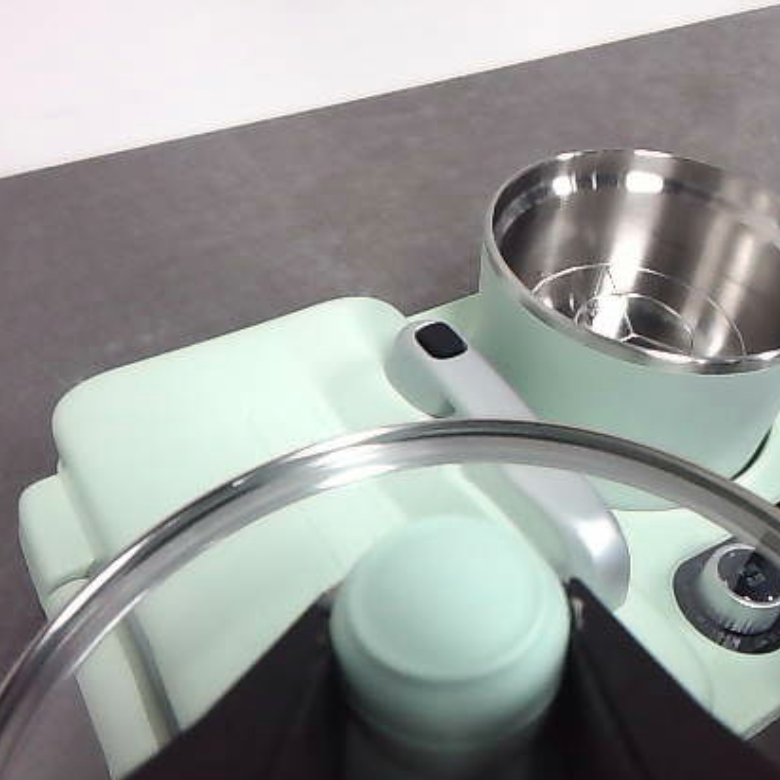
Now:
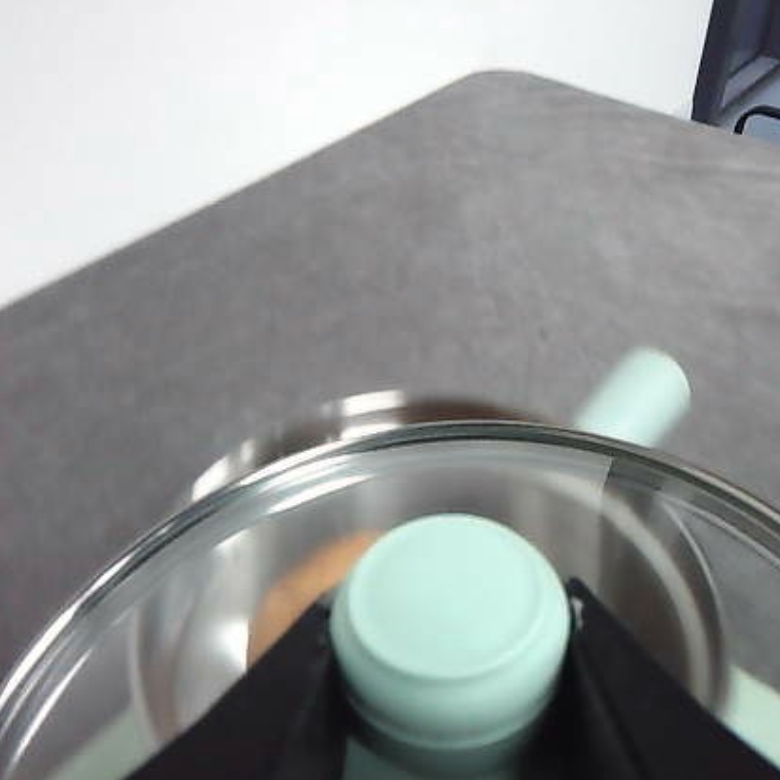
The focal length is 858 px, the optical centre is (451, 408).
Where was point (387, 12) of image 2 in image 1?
out of view
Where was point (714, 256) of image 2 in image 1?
out of view
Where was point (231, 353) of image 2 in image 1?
[529, 163]
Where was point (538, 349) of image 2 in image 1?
hidden
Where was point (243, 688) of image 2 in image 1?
on the gripper
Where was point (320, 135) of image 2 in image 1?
[635, 25]
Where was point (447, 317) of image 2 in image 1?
hidden
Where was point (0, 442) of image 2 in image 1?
[365, 177]
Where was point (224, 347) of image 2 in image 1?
[524, 158]
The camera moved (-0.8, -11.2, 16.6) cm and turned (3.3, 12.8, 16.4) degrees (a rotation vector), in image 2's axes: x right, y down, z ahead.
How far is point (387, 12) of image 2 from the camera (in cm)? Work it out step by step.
In image 1: out of view, so can't triangulate
Depth by eye ~ 75.1 cm
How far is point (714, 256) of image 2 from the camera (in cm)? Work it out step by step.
In image 1: out of view, so can't triangulate
Depth by eye ~ 63.8 cm
